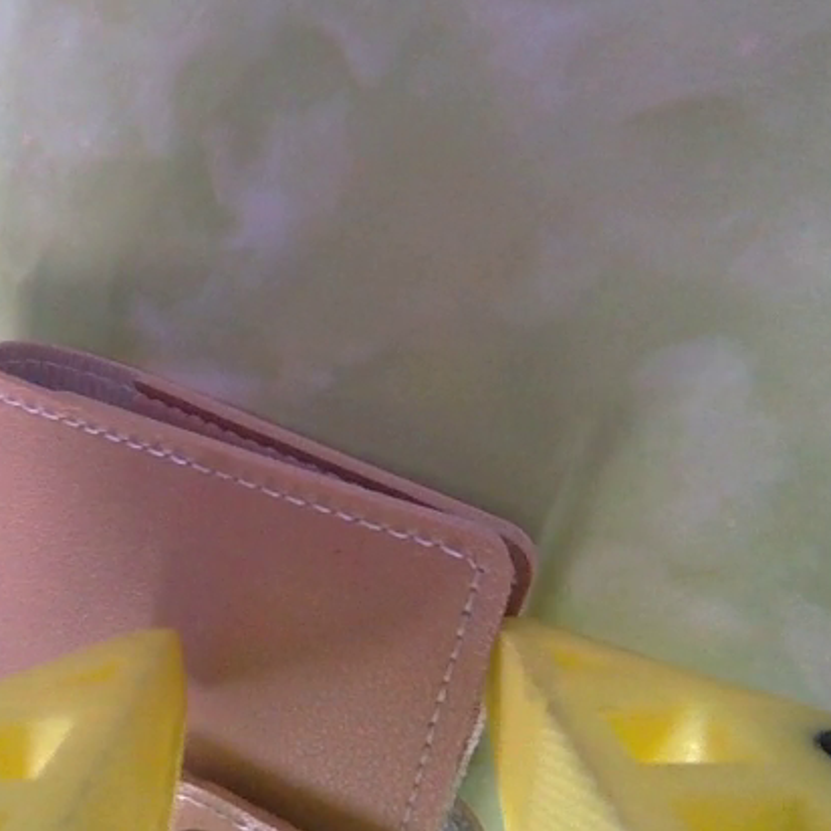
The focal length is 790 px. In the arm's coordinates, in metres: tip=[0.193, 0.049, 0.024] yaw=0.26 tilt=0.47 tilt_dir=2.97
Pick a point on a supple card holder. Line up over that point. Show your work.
Supple card holder: at (337, 598)
Where the gripper would land: (333, 659)
Gap right in the picture ~ 0.002 m
Gap up in the picture ~ 0.011 m
Picture right, in the arm's axes = (cos(yaw), sin(yaw)) = (cos(0.26), sin(0.26)) = (0.966, 0.257)
Picture up, in the arm's axes = (-sin(yaw), cos(yaw)) = (-0.257, 0.966)
Move = gap right * picture right + gap up * picture up = 0.002 * (0.966, 0.257) + 0.011 * (-0.257, 0.966) = (-0.001, 0.011) m
Goal = tip + move = (0.193, 0.049) + (-0.001, 0.011) = (0.192, 0.060) m
Distance to move = sqrt((-0.001)**2 + 0.011**2) = 0.011 m
Already lined up (within 0.02 m)? 0.011 < 0.02, so yes
